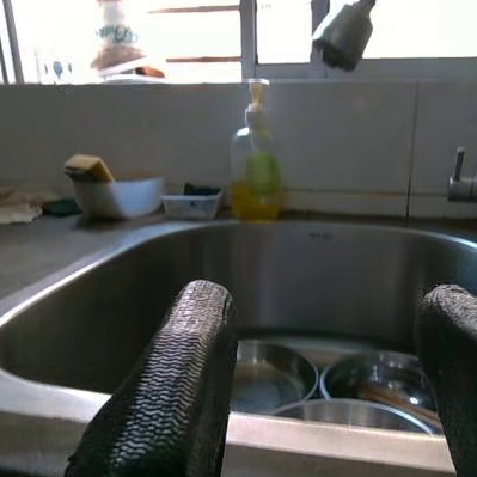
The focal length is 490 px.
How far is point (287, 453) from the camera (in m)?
0.219
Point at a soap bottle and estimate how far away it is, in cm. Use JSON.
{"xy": [256, 183], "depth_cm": 67.0}
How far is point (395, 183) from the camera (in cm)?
70.2
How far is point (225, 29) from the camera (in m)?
0.835
